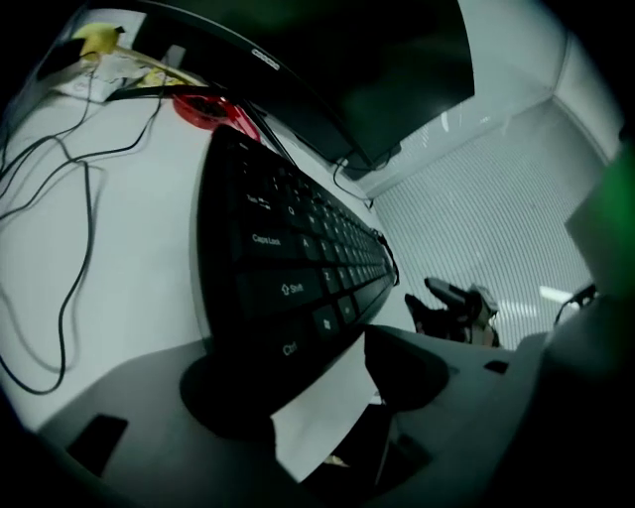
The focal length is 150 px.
(1) When you look at this picture and think about how far things are from the camera, which would you say is nearer, pixel (431,181) or pixel (363,373)? Tell me briefly.
Solution: Looking at pixel (431,181) and pixel (363,373), the camera sits closer to pixel (363,373).
(2) When you look at this picture and think about how far things are from the camera, which would you say is nearer, pixel (373,220) or pixel (326,387)? Tell me briefly.
Solution: Looking at pixel (373,220) and pixel (326,387), the camera sits closer to pixel (326,387).
(3) When you look at this picture and think about how far things are from the camera, which would you say is nearer, pixel (438,143) or pixel (310,121)? Tell me briefly.
Solution: Looking at pixel (438,143) and pixel (310,121), the camera sits closer to pixel (310,121).
(4) Check whether the distance from the camera to pixel (449,255) is below 200 mm.
Solution: No
